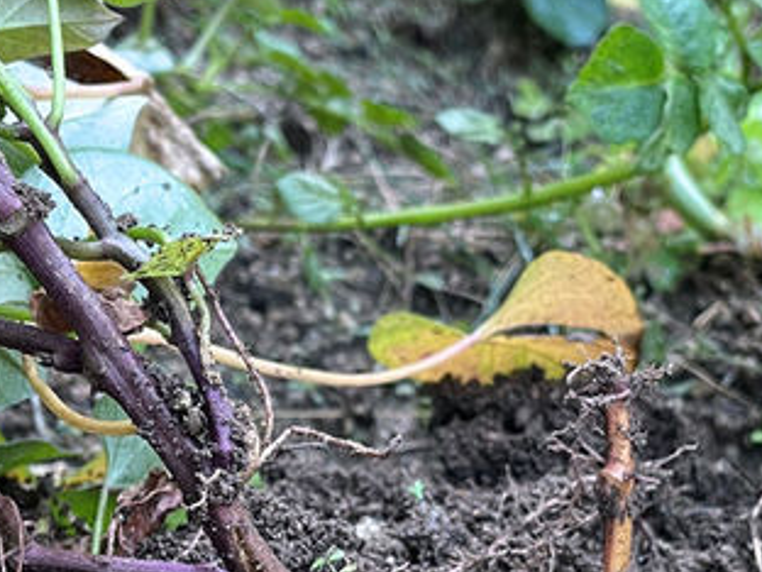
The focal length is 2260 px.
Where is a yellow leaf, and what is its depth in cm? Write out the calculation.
Pixel: (523, 311)
Edge pixels: (374, 358), (636, 304)
Span in pixels = √((636 - 374)² + (358 - 304)²) = 268 px
Real span ≈ 9.3 cm
Distance from the camera = focal length · real span / span in pixels = 2260 · 9.3 / 268 = 78.4 cm
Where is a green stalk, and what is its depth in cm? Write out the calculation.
Pixel: (457, 211)
Edge pixels: (243, 226), (638, 172)
Span in pixels = √((638 - 243)² + (226 - 172)²) = 399 px
Real span ≈ 16.6 cm
Distance from the camera = focal length · real span / span in pixels = 2260 · 16.6 / 399 = 94.0 cm
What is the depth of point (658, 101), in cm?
85.1
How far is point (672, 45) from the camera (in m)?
0.831
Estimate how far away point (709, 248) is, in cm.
101.2
